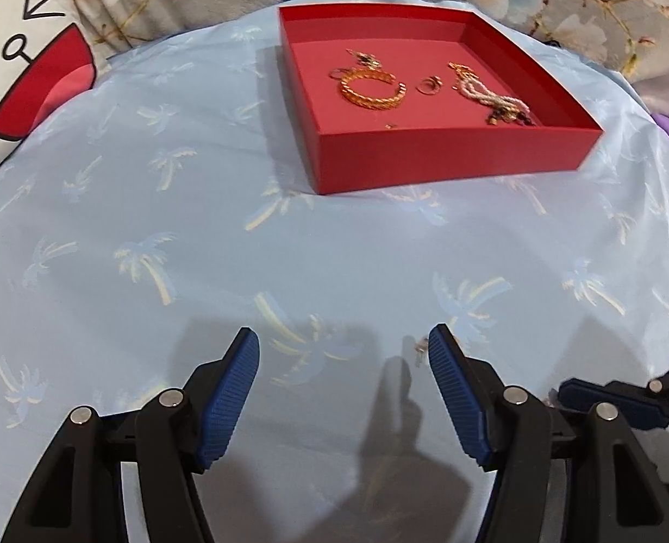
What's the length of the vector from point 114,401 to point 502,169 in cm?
27.4

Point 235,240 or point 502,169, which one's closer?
point 235,240

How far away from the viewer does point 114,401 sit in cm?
12.0

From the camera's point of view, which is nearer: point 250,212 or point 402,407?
point 402,407

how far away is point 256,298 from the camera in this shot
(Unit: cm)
15.6

